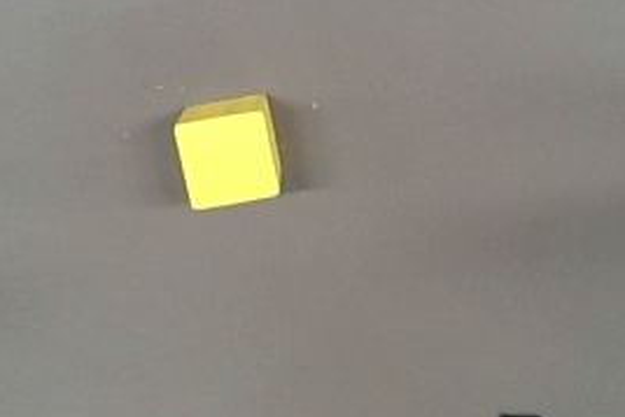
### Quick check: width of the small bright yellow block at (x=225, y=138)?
5.2cm wide.

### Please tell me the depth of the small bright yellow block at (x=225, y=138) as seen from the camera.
Estimated at 48.5cm.

